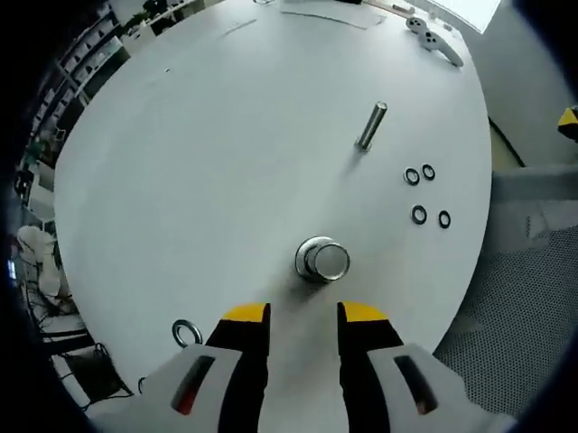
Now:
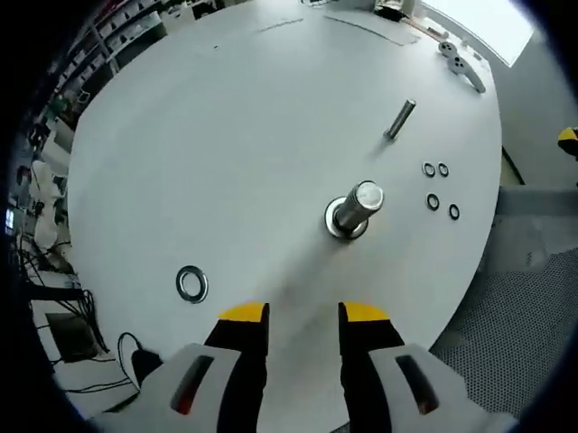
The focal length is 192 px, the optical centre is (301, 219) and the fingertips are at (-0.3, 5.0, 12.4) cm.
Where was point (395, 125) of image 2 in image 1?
[366, 133]
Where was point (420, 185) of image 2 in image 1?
[403, 197]
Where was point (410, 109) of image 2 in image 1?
[381, 114]
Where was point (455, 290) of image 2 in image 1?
[455, 291]
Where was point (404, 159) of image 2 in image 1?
[381, 169]
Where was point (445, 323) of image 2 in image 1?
[451, 319]
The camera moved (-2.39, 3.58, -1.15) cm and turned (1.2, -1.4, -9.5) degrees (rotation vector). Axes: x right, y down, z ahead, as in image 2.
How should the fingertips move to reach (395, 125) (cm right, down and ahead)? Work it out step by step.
In image 1: (366, 133)
Lens distortion: too large to triangulate
Estimated depth ≈ 16.2 cm
Right of the camera ≈ 9.6 cm
Down from the camera ≈ -9.7 cm
From the fingertips = (right, down, depth) - fingertips = (9.6, -9.7, 16.2) - (-0.3, 5.0, 12.4) = (9.9, -14.7, 3.8) cm
Between the fingers? no
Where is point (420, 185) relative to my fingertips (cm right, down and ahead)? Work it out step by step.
In image 1: (403, 197)
Lens distortion: too large to triangulate
Estimated depth ≈ 17.4 cm
Right of the camera ≈ 12.8 cm
Down from the camera ≈ -3.7 cm
From the fingertips = (right, down, depth) - fingertips = (12.8, -3.7, 17.4) - (-0.3, 5.0, 12.4) = (13.1, -8.7, 5.0) cm
Between the fingers? no
